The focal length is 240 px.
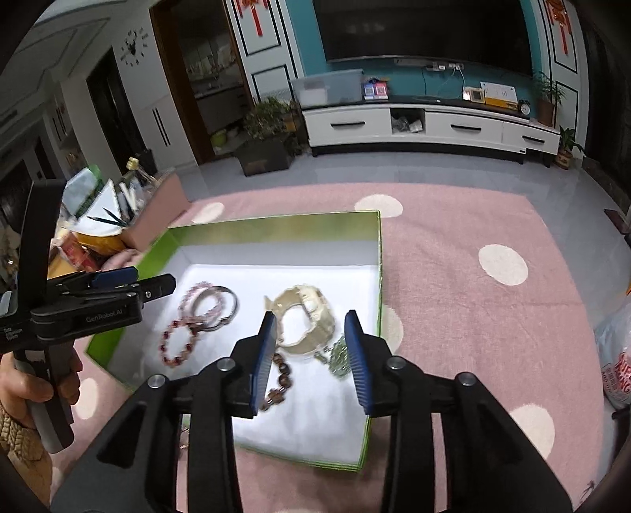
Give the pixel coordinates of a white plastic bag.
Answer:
[615, 355]

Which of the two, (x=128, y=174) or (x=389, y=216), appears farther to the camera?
(x=128, y=174)

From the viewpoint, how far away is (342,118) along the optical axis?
1.461 m

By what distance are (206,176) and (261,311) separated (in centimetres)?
215.3

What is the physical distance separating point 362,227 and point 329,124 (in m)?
1.556

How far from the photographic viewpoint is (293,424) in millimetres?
160

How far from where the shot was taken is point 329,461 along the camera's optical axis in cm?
12.6

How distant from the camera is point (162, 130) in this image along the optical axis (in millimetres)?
2144

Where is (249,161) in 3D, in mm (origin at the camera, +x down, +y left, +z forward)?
(-698, 461, 1657)

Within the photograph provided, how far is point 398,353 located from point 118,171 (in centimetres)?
420.9

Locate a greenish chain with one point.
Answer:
[337,357]

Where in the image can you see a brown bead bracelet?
[280, 379]

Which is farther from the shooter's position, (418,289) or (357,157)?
(357,157)

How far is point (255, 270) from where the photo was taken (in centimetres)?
29.9

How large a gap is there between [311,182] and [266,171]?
0.449m

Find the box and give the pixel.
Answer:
[276,225]

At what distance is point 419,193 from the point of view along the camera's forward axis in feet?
1.138

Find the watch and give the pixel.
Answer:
[304, 316]

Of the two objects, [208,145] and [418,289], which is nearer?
[418,289]

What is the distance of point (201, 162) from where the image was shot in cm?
241.8

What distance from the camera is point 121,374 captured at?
0.626 ft

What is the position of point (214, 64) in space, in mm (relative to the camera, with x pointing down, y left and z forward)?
(-3134, 1593, 2814)
